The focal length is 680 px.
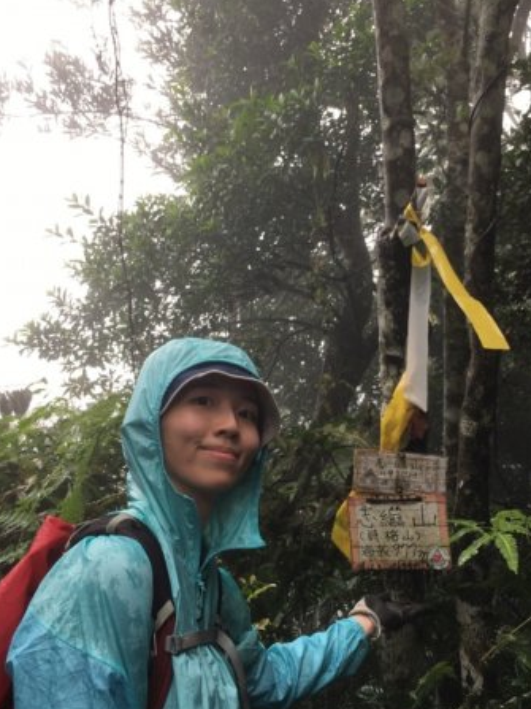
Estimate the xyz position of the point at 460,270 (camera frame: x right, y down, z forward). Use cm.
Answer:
(127, -55, 438)

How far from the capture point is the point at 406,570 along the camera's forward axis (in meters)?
2.12

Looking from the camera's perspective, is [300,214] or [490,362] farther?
[300,214]

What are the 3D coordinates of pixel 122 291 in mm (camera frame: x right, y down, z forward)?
(-2254, -1008, 10928)

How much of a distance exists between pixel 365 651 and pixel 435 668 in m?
0.22

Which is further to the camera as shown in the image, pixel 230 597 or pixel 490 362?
pixel 490 362

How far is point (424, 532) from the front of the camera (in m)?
1.97

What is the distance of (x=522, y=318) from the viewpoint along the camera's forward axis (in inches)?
199

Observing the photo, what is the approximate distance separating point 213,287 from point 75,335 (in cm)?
320

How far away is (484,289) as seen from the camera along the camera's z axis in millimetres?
2900

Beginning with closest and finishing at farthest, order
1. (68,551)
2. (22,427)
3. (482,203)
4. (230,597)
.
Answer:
(68,551) → (230,597) → (482,203) → (22,427)

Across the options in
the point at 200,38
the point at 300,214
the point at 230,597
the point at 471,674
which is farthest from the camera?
the point at 200,38

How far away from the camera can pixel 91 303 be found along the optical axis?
38.7 feet

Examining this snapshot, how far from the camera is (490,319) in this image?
199cm

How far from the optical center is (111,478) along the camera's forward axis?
3.39m

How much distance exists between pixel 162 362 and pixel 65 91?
1672 centimetres

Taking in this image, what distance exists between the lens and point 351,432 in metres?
3.56

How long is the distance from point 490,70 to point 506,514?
193 cm

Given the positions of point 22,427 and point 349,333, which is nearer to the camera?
point 22,427

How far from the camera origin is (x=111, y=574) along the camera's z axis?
1.46m

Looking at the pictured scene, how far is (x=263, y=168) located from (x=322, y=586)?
7.45 m

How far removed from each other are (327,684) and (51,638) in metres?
1.08

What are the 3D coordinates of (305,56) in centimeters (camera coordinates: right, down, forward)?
(62, -467, 1058)
